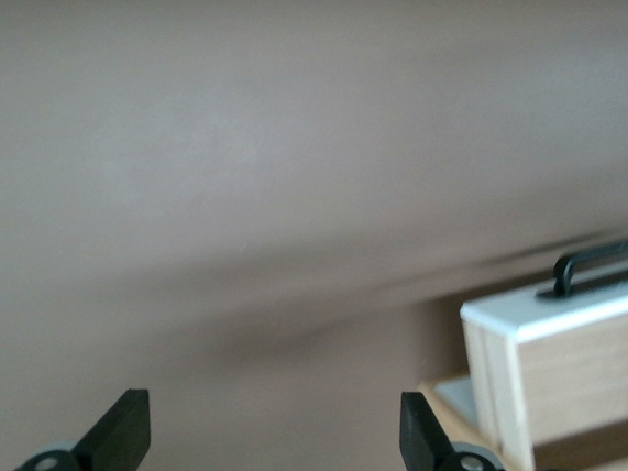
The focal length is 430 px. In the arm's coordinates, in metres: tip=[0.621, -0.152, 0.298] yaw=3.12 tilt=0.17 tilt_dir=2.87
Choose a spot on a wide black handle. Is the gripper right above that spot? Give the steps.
Wide black handle: pixel (621, 248)
Spot straight below the gripper: (246, 261)
Offset right in the picture ≈ 0.329 m
Offset up in the picture ≈ 0.019 m
Picture right, in the arm's axes = (cos(yaw), sin(yaw)) = (cos(3.12), sin(3.12)) = (-1.000, 0.022)
Picture up, in the arm's axes = (-sin(yaw), cos(yaw)) = (-0.022, -1.000)
Move = offset right × picture right + offset up × picture up = 0.329 × (-1.000, 0.022) + 0.019 × (-0.022, -1.000) = (-0.329, -0.012) m
Goal = tip + move = (0.621, -0.152) + (-0.329, -0.012) = (0.292, -0.164) m
Length of the move = √((-0.329)² + (-0.012)²) = 0.329 m
Lined up (within 0.02 m)? 0.329 ≥ 0.02, so no
